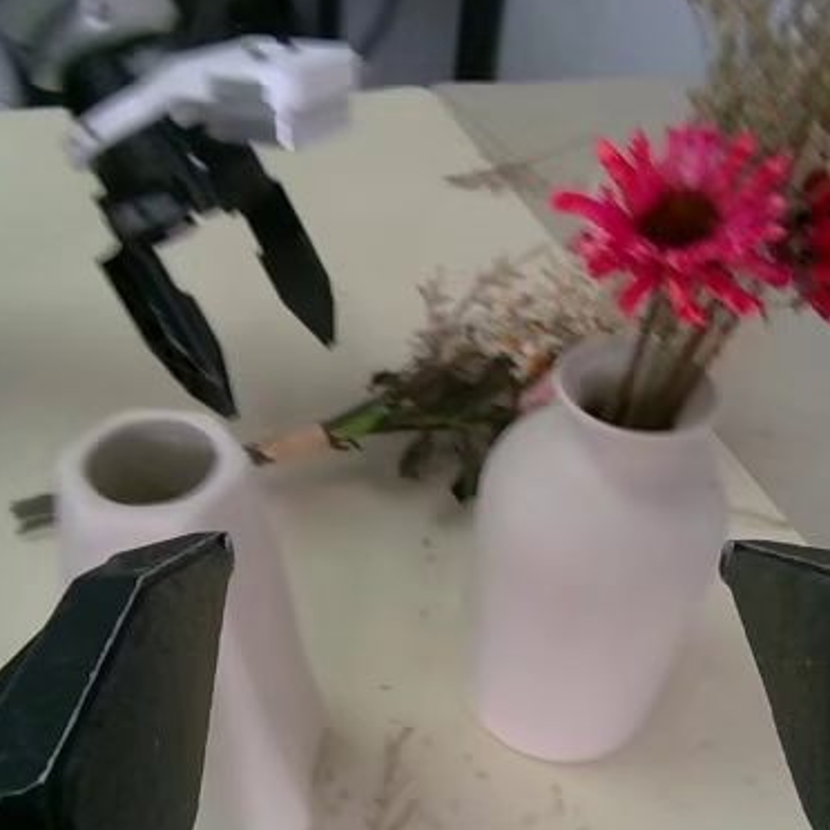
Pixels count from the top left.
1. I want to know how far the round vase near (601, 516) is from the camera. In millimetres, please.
241 millimetres
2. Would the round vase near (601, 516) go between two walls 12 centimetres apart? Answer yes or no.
yes
